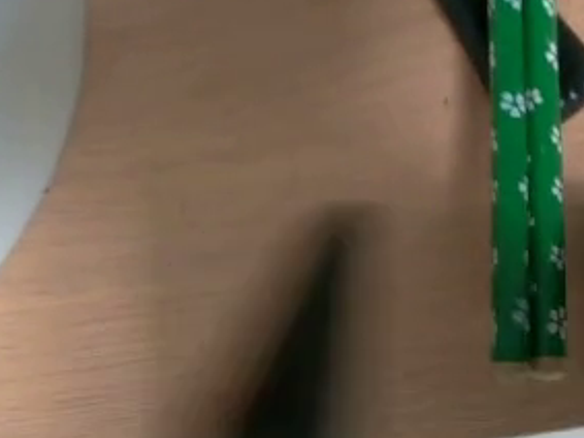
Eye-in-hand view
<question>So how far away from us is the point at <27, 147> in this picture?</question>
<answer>Roughly 0.158 metres</answer>
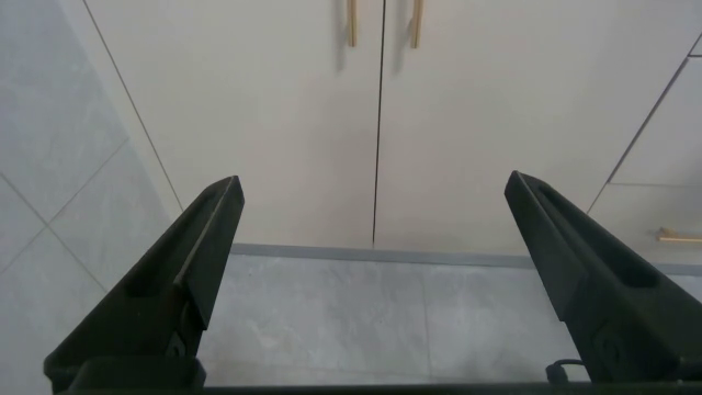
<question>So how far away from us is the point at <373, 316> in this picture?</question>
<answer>Roughly 0.782 metres</answer>
